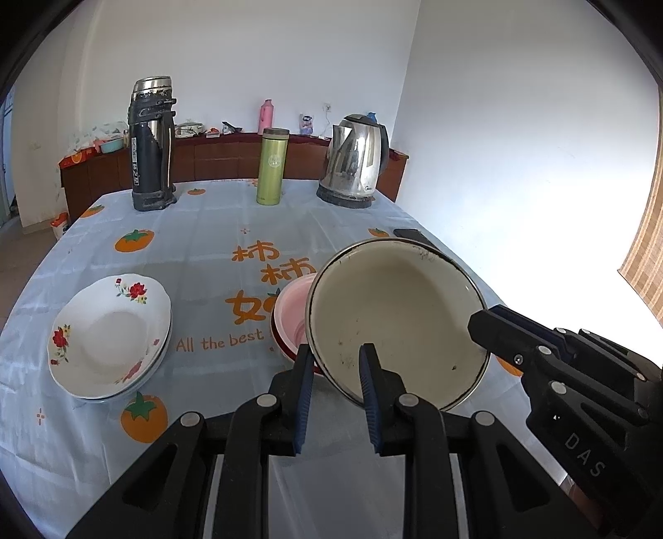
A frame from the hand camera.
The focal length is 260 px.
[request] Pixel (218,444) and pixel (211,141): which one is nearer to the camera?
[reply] pixel (218,444)
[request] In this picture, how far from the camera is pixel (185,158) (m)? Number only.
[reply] 1.71
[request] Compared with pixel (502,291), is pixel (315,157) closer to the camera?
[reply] No.
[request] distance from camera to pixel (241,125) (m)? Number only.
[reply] 2.00
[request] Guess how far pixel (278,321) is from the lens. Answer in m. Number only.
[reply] 0.22
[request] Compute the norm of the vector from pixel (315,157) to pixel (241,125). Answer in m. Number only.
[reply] 0.83
